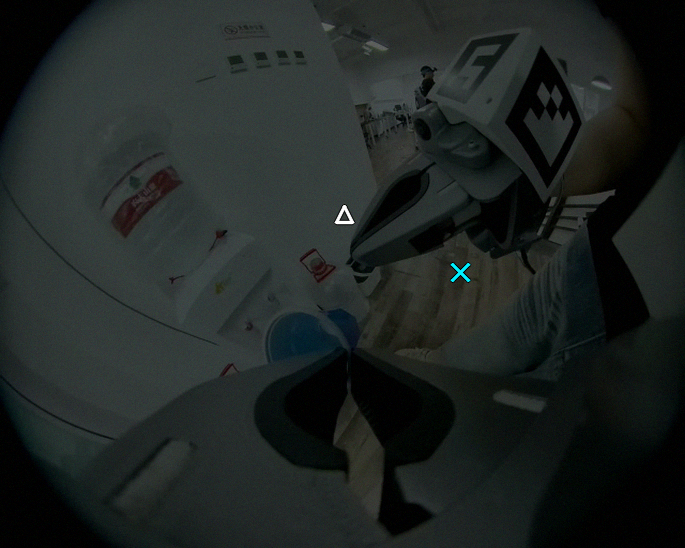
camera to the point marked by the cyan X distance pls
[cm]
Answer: 100.2cm
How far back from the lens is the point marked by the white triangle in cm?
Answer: 109.1cm
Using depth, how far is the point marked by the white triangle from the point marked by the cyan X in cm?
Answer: 92.1cm
